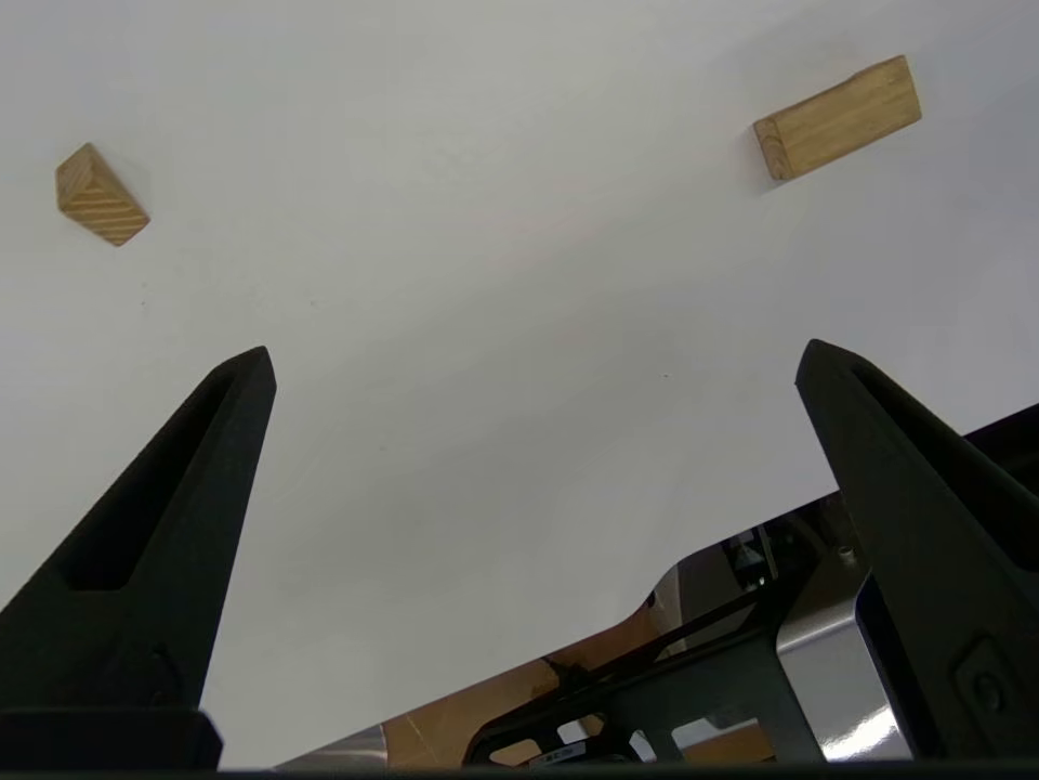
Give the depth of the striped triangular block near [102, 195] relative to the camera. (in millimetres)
345
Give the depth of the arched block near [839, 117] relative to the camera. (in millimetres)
307
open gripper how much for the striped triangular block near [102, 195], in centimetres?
3.2
